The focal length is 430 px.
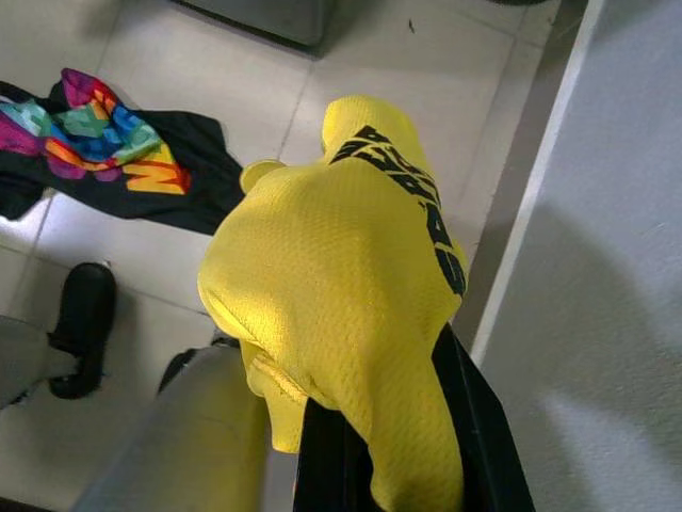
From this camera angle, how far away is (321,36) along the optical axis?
1.879 ft

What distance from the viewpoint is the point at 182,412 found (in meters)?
0.21

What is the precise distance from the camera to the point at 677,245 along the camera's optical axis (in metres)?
0.35

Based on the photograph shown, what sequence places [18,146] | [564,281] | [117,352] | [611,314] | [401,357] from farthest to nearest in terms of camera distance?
[117,352], [18,146], [564,281], [611,314], [401,357]

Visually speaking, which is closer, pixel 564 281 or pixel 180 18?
pixel 564 281

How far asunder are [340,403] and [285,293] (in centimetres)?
2.1

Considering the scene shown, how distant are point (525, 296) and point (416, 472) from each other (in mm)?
534

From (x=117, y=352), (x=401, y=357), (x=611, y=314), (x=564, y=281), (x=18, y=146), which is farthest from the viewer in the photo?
(x=117, y=352)

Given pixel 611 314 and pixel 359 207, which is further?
pixel 611 314

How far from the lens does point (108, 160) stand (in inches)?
23.49

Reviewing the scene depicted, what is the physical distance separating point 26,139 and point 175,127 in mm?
180

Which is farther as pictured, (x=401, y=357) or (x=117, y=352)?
(x=117, y=352)

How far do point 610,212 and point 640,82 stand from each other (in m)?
0.14

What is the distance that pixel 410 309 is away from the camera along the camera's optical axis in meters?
0.07

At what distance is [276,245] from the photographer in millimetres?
78

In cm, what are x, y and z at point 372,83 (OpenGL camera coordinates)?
(4.7, 24.8, -64.3)

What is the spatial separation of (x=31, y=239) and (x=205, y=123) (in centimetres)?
30.0

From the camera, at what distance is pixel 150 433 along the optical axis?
19.0cm

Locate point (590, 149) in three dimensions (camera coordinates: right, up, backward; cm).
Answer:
(29.4, 11.7, -50.3)

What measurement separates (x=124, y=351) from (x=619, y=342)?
620 mm

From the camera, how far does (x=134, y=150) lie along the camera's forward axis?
1.961 ft

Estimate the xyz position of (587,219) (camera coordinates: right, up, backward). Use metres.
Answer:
(0.272, 0.033, -0.472)

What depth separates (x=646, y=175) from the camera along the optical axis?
1.327 ft
